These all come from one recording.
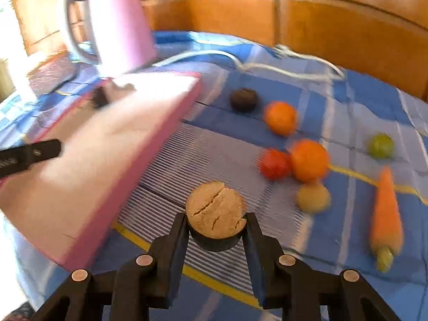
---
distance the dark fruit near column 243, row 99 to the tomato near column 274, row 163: 123 mm
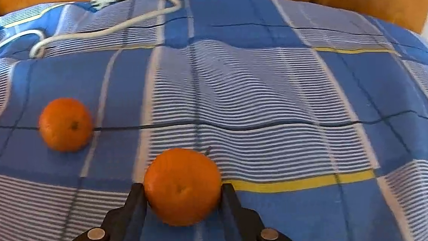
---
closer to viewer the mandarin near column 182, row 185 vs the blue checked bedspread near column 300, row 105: the mandarin
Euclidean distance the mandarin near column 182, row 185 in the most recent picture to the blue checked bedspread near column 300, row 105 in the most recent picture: 125 mm
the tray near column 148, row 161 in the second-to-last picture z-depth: 210 mm
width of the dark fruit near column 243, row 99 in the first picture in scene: 39 mm
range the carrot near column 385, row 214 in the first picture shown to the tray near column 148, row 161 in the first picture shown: 228 mm
